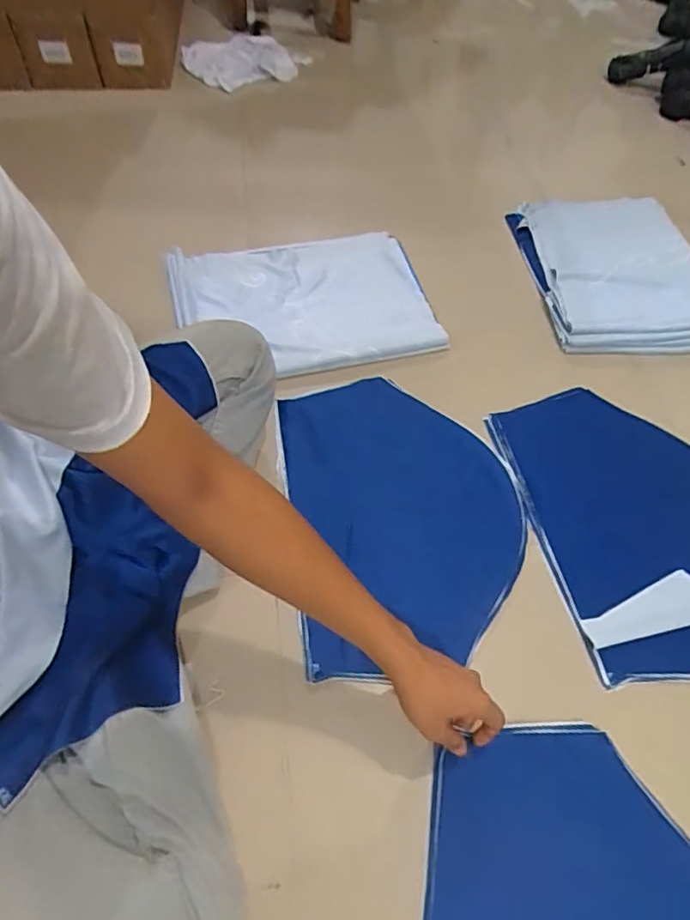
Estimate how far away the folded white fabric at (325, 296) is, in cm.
90.6
